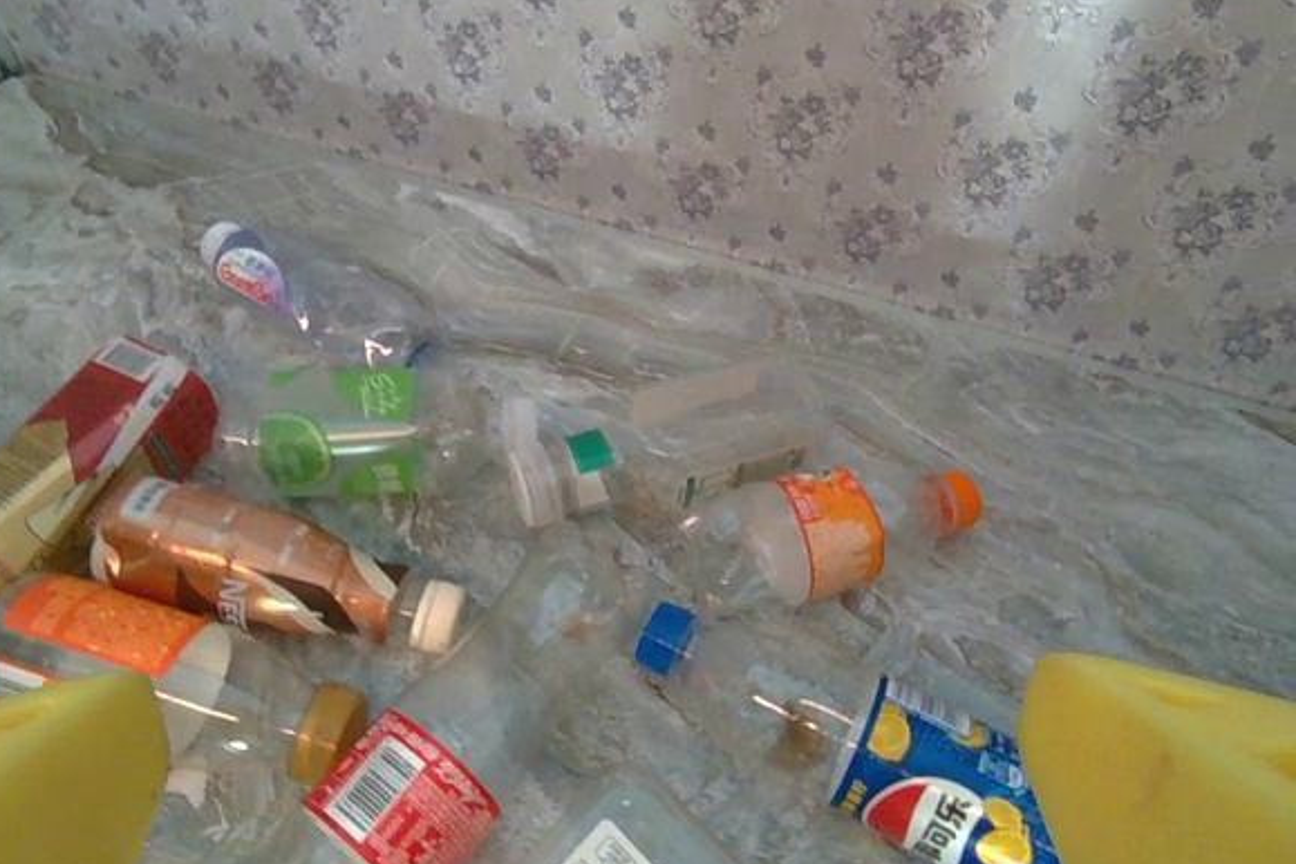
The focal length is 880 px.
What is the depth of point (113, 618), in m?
0.359
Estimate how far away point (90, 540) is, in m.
0.415
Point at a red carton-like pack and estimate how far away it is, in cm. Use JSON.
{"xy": [77, 442], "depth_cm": 41.2}
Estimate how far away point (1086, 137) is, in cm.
47.4
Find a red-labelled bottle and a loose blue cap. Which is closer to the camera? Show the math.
Red-labelled bottle: pixel (401, 804), depth ~ 31.1 cm
Loose blue cap: pixel (665, 636), depth ~ 37.3 cm
Comparison: 31.1 < 37.3
Answer: red-labelled bottle
